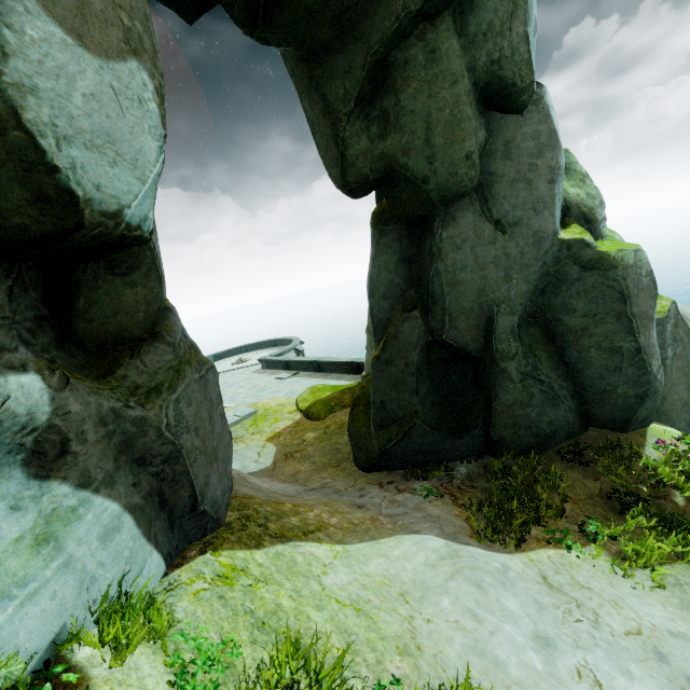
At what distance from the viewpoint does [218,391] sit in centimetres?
521

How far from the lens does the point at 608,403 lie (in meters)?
7.85

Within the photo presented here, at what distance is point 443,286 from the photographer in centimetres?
747

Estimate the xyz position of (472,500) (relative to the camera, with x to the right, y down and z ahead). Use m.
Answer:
(2.64, 3.22, 7.12)

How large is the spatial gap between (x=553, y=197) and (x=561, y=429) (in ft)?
17.1

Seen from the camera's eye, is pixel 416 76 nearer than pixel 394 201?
Yes

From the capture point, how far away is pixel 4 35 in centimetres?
202

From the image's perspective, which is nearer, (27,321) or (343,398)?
(27,321)

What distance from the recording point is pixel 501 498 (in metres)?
6.88

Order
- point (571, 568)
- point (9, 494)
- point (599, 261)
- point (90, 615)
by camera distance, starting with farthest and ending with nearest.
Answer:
point (599, 261) → point (571, 568) → point (90, 615) → point (9, 494)

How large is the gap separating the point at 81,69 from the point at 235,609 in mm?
4639

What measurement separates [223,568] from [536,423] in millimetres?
7121

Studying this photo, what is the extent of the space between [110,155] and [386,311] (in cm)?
658

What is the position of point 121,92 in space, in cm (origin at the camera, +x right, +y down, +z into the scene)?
(-168, -190, 259)

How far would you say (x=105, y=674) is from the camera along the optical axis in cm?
246

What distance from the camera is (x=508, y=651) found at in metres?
3.97

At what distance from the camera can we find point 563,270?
750 centimetres

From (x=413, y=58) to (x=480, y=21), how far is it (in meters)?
1.32

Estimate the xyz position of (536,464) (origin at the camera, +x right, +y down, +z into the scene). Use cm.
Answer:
(437, 272, 787)

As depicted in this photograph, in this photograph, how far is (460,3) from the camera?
6.16 m

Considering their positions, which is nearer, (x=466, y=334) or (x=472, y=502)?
(x=472, y=502)

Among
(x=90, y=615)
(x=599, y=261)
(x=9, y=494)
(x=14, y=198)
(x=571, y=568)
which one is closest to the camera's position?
(x=14, y=198)

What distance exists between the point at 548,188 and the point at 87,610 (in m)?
9.52
